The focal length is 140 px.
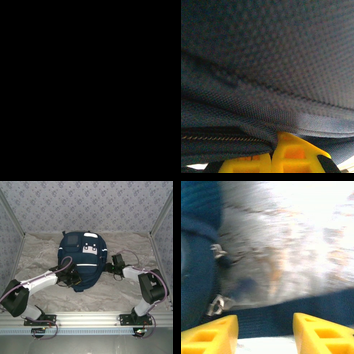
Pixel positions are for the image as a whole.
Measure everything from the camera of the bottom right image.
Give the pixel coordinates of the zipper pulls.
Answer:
(216, 305)

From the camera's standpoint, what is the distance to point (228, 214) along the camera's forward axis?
138mm

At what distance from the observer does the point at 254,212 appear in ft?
0.42

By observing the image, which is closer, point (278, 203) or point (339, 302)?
point (339, 302)

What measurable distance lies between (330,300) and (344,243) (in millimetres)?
42

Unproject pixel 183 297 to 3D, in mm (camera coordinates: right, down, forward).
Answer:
(-43, 16, 71)

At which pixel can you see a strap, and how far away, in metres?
[310,305], 0.105 metres

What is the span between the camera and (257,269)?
123mm

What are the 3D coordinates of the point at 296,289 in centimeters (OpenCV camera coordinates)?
(2.2, 1.7, 11.0)

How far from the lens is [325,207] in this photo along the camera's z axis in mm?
107

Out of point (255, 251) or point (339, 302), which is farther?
point (255, 251)

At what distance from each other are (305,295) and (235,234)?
0.273 ft

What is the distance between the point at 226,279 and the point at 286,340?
7.5 cm

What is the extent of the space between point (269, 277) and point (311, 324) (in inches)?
2.09

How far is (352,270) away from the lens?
0.10 metres

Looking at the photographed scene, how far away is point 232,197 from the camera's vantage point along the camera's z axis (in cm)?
13.8

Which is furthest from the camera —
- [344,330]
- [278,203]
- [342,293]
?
[278,203]

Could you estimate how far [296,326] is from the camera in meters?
0.09

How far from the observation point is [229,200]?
13.9 centimetres
